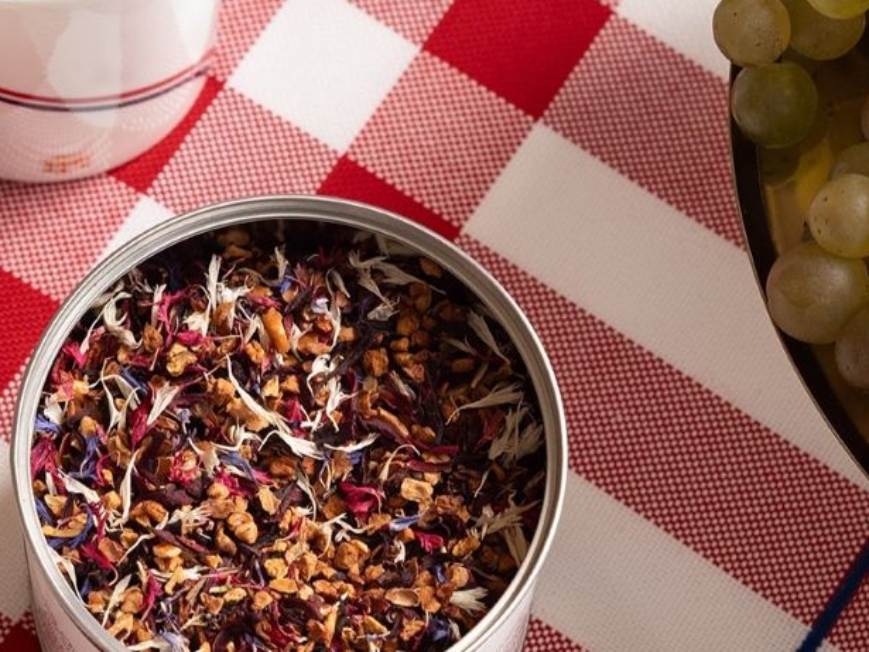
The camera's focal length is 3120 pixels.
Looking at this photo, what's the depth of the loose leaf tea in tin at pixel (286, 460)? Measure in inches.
22.5 inches
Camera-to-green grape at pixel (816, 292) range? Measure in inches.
21.1 inches
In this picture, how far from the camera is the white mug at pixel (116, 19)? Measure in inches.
22.3 inches
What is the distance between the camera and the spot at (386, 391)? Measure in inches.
22.7 inches
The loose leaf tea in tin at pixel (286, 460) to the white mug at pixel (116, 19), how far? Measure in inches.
3.4 inches
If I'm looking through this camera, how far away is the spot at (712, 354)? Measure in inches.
24.5 inches
